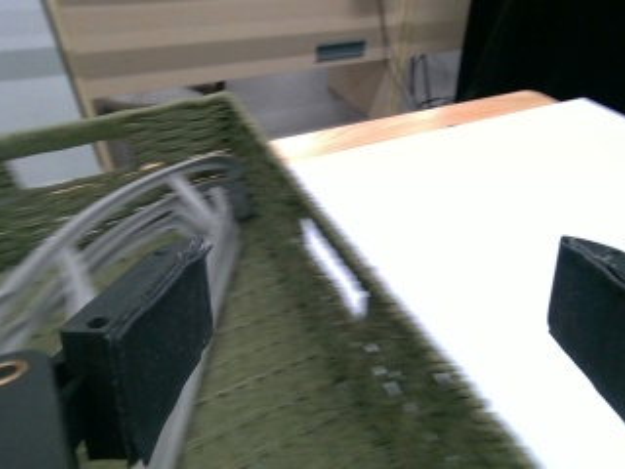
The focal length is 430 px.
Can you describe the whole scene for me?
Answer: Two dark gripper fingers reach in from the left and right edges over a green woven container holding grey, curved, rack-like plastic. To the right is a bright white surface with a light wood edge. Behind them are beige panels, some loose cables and a dark area in the top right corner.
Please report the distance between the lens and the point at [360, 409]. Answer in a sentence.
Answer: It's 26.1cm away.
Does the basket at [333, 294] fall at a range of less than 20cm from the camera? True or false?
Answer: false
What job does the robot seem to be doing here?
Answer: It seems to be reaching toward the grey plastic in the container, perhaps to pick it up or after placing it.
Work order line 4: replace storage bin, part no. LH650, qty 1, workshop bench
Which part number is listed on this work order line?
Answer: LH650
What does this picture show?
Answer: It is a blurry close-up from a gripper's camera, showing a green woven container with grey curved plastic pieces in it, next to a white surface.
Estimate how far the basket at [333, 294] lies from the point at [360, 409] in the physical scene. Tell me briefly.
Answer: Roughly 7.5cm in a straight line.
